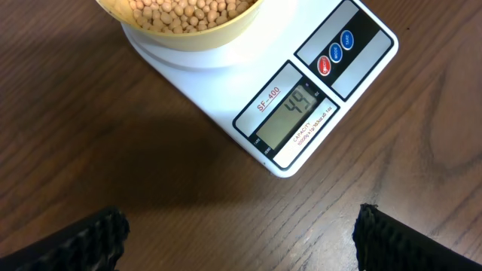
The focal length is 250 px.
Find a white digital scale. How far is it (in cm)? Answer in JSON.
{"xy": [276, 85], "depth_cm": 18.2}
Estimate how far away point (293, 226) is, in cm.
18.2
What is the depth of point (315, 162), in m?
0.189
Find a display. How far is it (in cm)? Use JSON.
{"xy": [297, 105], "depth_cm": 18.2}
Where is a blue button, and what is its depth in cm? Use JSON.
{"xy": [347, 38], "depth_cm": 19.1}
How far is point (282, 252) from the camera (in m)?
0.179
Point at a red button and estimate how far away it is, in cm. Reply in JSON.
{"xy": [324, 61], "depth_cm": 18.8}
